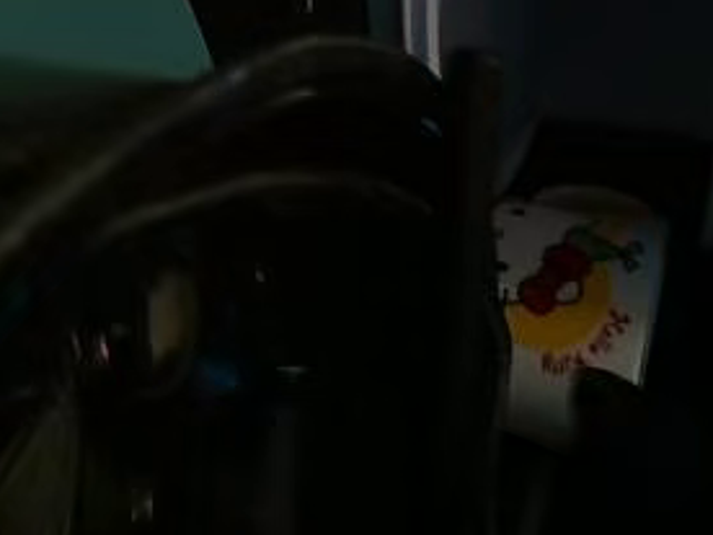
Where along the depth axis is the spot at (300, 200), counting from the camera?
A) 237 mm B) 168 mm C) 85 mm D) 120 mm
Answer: C
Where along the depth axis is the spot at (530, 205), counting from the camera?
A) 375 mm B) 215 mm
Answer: A
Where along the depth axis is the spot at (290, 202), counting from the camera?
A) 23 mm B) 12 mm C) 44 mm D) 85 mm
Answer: D
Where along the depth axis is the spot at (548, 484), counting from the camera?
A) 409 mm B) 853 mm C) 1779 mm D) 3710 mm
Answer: A
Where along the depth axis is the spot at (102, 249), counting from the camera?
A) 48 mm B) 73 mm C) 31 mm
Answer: B
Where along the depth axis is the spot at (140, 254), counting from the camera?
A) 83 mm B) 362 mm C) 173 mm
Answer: A
